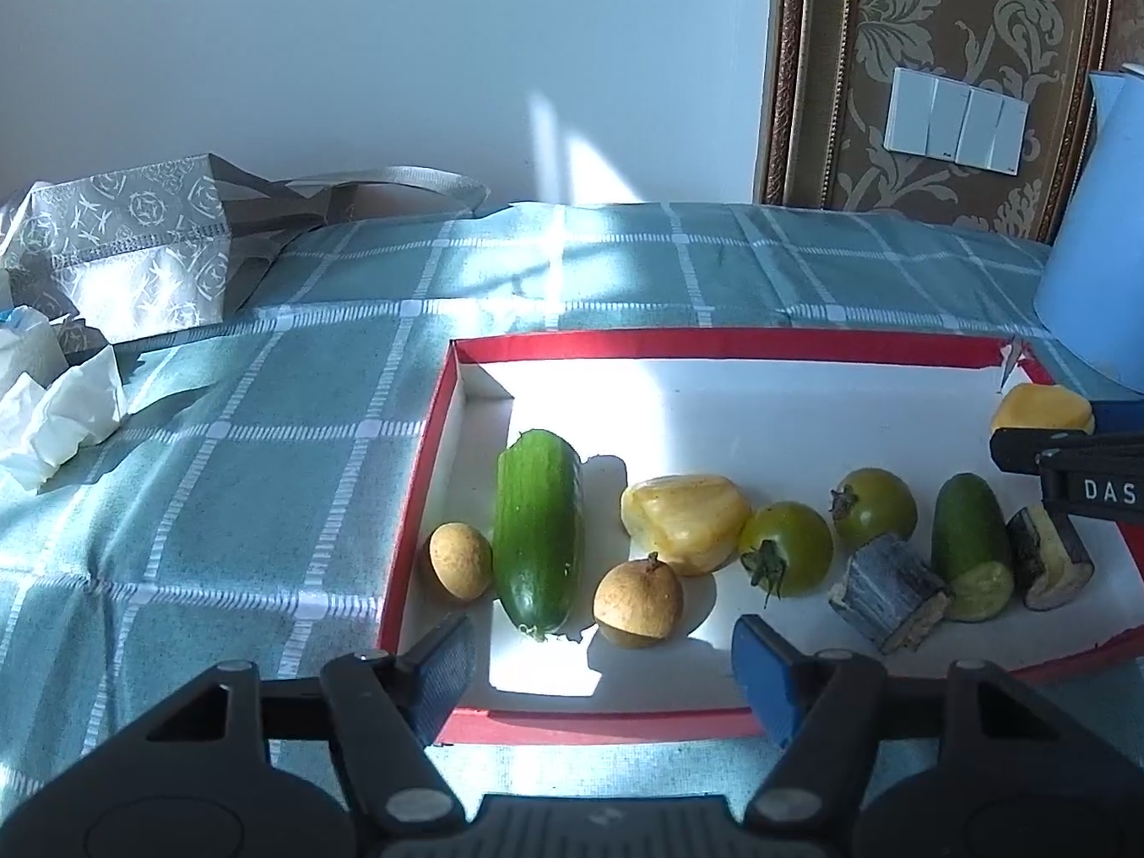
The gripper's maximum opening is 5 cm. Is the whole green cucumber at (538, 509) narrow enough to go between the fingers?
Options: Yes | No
Yes
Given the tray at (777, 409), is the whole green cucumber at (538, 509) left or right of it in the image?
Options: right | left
left
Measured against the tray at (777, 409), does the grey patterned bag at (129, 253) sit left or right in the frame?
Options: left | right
left
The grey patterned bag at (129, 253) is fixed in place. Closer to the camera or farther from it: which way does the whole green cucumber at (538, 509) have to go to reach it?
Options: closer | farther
farther
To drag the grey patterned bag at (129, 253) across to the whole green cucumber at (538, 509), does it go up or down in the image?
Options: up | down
down
